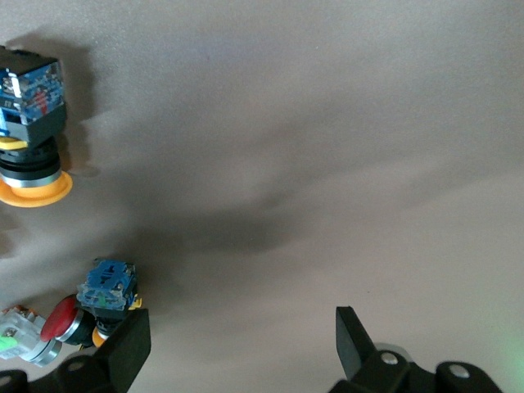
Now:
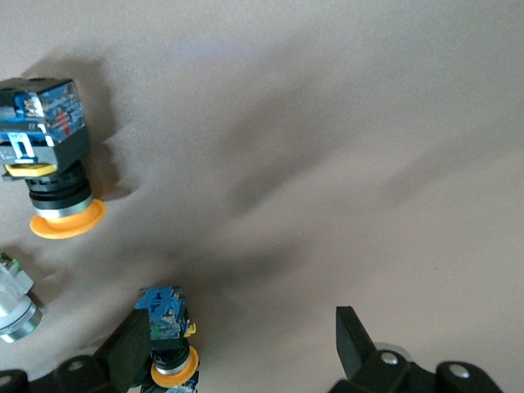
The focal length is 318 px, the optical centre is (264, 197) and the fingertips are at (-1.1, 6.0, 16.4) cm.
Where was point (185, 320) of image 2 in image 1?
[133, 294]
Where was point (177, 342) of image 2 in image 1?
[121, 314]
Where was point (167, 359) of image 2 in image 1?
[109, 326]
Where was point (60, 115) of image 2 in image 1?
[39, 95]
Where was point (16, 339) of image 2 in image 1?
out of view
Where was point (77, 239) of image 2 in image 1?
[39, 209]
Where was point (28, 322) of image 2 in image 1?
out of view
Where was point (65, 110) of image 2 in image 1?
[45, 89]
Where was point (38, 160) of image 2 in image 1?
[9, 133]
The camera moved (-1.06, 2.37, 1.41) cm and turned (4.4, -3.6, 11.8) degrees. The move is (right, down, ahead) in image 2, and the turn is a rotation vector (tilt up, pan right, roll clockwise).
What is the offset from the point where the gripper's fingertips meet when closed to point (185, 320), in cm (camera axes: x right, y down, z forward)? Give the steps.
Match in image 1: (133, 294)
Lens distortion: small
Without the rotation = (133, 294) rotated by (-4.4, 3.6, -11.8) degrees = (177, 342)
Parallax in y = 342 - 320 = 22 px
Pixels from centre = 342 - 197 = 145 px
Depth = (focal length · move down - pixels from centre · move ahead) / parallax = (318 · 2.37 - 145 · 1.41) / 22 = (753.66 - 204.45) / 22 = 549.21 / 22 = 25.0 cm
Right of the camera = (x - centre x) · depth / focal length = (185 - 264) · 25.0 / 318 = -6.2 cm
Down from the camera = (y - centre y) · depth / focal length = (320 - 197) · 25.0 / 318 = 9.7 cm
Offset = (right, down, depth) - fingertips = (-6.2, 9.7, 25.0) - (-1.1, 6.0, 16.4) = (-5.1, 3.7, 8.6) cm
Between the fingers? no
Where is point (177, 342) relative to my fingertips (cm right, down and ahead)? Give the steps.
Match in image 1: (121, 314)
Lens distortion: small
Without the rotation = (121, 314) rotated by (-4.4, 3.6, -11.8) degrees = (169, 365)
Parallax in y = 365 - 342 = 23 px
Pixels from centre = 365 - 197 = 168 px
Depth = (focal length · move down - pixels from centre · move ahead) / parallax = (318 · 2.37 - 168 · 1.41) / 23 = (753.66 - 236.88) / 23 = 516.78 / 23 = 22.5 cm
Right of the camera = (x - centre x) · depth / focal length = (177 - 264) · 22.5 / 318 = -6.2 cm
Down from the camera = (y - centre y) · depth / focal length = (342 - 197) · 22.5 / 318 = 10.3 cm
Offset = (right, down, depth) - fingertips = (-6.2, 10.3, 22.5) - (-1.1, 6.0, 16.4) = (-5.1, 4.3, 6.1) cm
Between the fingers? no
